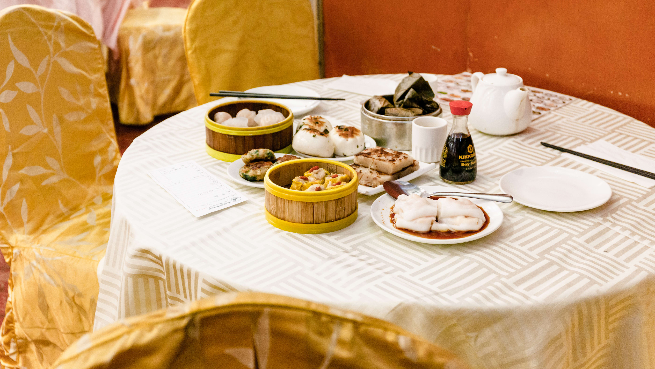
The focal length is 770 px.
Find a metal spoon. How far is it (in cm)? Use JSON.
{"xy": [417, 190], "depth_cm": 123.1}
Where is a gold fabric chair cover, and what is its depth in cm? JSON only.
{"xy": [252, 339], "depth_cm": 75.0}
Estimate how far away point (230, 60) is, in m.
2.035
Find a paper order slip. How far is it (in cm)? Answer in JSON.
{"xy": [196, 188], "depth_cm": 127.1}
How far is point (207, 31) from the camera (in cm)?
195.5
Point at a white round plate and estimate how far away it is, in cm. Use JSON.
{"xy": [388, 226], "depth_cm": 113.4}
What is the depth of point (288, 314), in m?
0.746
